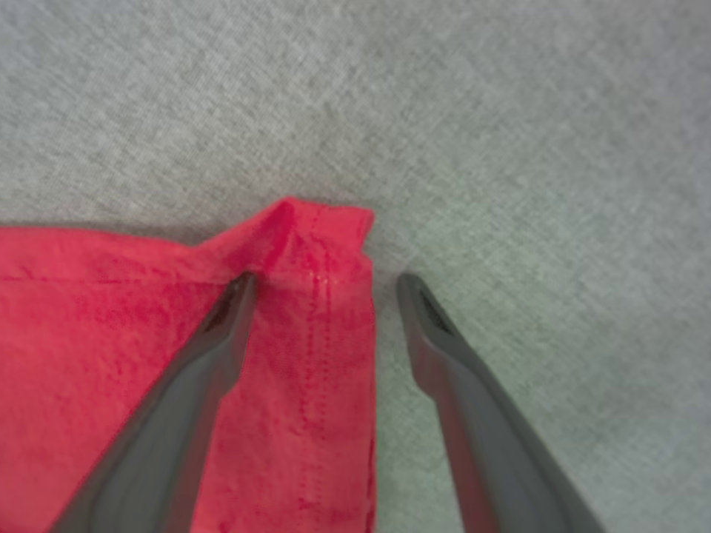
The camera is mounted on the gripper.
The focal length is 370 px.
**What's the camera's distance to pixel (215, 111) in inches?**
3.7 inches

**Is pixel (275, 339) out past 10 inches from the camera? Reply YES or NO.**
NO

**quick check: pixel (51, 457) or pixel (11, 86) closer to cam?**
Pixel (11, 86)

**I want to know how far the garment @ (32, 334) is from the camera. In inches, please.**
4.3 inches

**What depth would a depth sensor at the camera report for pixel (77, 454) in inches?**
4.4 inches

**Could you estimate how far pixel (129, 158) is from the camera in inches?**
3.8 inches

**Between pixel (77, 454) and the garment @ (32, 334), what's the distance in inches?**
1.7 inches

